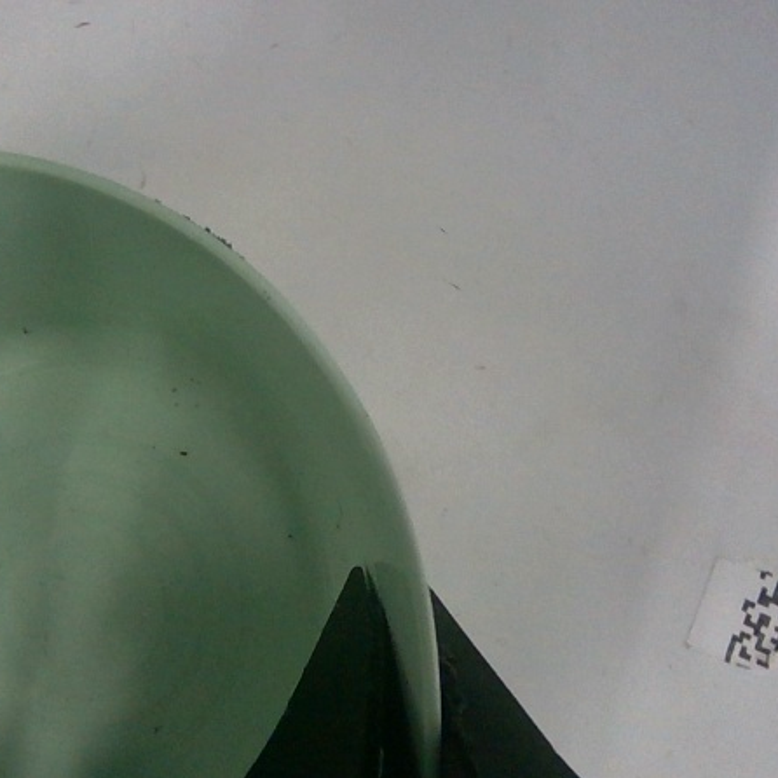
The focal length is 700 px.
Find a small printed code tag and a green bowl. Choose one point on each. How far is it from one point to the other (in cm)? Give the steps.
Small printed code tag: pixel (745, 627), depth ≈ 12.7 cm
Green bowl: pixel (74, 487), depth ≈ 12.0 cm
Offset in the image plane ≈ 12.3 cm
Depth offset = 12.7 - 12.0 = 0.7 cm
Straight-line distance = √(offset in the image plane² + depth offset²) = √(12.3² + 0.7²) = 12.3 cm
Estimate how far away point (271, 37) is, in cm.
13.8
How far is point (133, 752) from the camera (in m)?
0.118
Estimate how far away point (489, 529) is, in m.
0.127
